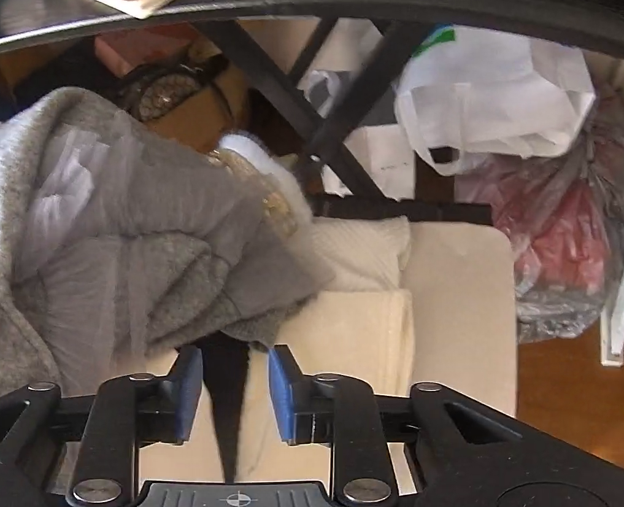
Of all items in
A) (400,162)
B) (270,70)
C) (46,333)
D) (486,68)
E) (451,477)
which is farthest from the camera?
(400,162)

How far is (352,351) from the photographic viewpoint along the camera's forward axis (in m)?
0.346

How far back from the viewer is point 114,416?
73 millimetres

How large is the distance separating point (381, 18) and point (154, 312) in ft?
0.799

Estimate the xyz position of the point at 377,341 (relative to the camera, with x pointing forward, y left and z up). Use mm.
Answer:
(348, -51, -66)

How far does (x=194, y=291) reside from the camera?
28.2 centimetres

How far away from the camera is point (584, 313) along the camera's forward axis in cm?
71.6

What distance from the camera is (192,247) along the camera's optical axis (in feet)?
0.931

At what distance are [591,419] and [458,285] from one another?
0.634m

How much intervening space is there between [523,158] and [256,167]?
0.517 meters

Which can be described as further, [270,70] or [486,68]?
[486,68]

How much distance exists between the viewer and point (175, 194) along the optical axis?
0.290 metres

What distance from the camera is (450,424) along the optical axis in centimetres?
7.8

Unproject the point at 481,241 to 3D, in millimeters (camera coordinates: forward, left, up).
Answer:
(416, -160, 11)

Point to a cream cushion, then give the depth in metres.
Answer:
(458,311), 0.383 metres

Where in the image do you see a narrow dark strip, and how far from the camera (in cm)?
(231, 403), 31.0 cm

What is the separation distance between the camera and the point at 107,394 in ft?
0.264

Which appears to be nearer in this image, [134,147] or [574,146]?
[134,147]

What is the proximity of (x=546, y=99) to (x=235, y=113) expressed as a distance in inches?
23.29
